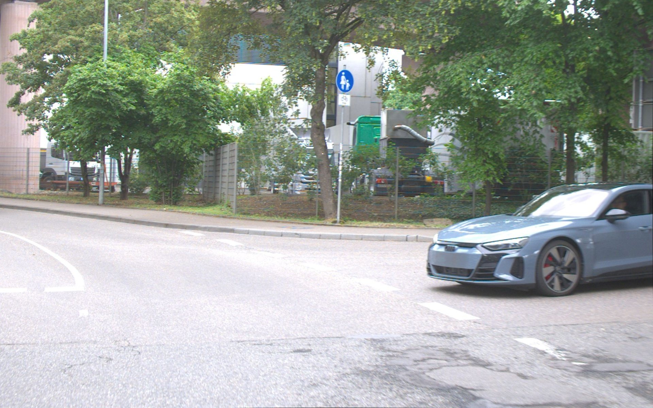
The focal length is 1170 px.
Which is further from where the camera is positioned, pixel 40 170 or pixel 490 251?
pixel 40 170

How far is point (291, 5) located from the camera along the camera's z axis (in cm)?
3249

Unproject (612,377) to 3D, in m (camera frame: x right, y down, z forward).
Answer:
(2.23, 1.37, 9.01)

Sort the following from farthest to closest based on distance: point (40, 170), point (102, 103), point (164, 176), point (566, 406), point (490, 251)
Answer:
point (40, 170), point (164, 176), point (102, 103), point (490, 251), point (566, 406)

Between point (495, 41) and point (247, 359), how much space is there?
2195 centimetres

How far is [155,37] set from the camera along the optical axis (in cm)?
4331

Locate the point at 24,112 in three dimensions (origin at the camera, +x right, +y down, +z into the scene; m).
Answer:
(-13.83, -4.02, 53.83)

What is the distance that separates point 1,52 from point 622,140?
34.9m

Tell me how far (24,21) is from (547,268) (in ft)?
143

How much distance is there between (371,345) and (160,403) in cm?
314

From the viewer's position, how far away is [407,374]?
912 cm

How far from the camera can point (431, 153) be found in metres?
41.0

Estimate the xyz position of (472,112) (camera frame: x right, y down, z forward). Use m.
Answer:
(3.80, -2.23, 29.86)

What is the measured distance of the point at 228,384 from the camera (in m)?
8.59

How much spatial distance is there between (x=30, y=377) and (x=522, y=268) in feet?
22.8

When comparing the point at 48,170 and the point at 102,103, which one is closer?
the point at 102,103

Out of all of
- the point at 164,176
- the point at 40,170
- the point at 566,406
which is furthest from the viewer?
the point at 40,170

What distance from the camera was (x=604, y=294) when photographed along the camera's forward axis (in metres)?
15.0

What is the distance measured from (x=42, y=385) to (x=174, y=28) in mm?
37032

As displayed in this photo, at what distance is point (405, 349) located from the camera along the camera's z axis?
10.4 m

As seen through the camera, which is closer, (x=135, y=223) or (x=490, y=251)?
(x=490, y=251)

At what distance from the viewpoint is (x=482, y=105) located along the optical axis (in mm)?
31747

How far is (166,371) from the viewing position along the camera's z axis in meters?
9.23
